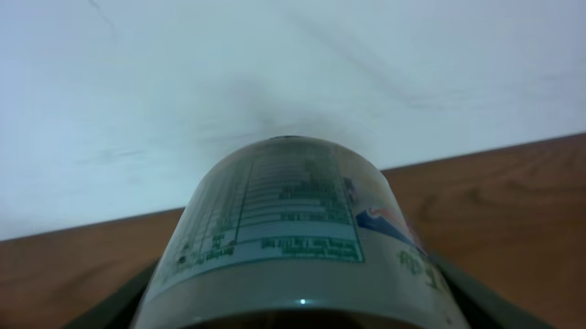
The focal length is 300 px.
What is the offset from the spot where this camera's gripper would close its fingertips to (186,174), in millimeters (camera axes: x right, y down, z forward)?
(-143, -20, 315)

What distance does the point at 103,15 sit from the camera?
24.1cm

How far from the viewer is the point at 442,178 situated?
50.4cm

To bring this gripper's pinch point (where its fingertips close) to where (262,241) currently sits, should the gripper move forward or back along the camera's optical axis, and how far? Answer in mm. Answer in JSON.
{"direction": "back", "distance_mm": 37}

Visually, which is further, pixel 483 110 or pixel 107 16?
pixel 483 110

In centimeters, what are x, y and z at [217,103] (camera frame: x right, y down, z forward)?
(-8.0, -6.6, 32.8)

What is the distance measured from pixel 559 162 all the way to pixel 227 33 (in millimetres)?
594

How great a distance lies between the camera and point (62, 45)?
25.3 centimetres

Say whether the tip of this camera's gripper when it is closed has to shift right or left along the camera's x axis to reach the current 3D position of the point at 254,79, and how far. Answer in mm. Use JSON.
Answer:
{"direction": "left", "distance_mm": 38}

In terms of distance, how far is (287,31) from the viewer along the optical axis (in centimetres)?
27.9

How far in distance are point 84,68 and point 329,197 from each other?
0.988ft

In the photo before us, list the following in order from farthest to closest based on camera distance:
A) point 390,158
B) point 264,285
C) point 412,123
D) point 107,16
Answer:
point 390,158, point 412,123, point 107,16, point 264,285

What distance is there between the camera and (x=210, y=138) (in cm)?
36.6

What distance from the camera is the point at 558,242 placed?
429 mm

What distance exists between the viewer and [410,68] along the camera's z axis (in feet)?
1.099

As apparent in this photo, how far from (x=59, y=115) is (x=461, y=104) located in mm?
478

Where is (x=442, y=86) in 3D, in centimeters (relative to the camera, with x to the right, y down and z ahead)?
(18.8, -9.5, 36.5)

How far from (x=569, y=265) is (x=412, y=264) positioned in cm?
51.6

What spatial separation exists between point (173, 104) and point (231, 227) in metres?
0.291

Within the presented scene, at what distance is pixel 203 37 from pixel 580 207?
23.48 inches

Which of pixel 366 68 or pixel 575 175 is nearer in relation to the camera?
pixel 366 68

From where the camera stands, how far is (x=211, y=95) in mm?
320

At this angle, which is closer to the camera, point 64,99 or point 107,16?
point 107,16

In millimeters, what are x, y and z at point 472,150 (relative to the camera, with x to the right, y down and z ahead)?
(298, -21, 484)

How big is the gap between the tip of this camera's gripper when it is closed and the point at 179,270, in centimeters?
4.4

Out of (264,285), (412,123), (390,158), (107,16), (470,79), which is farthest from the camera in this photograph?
(390,158)

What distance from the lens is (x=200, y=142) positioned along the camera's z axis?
1.209ft
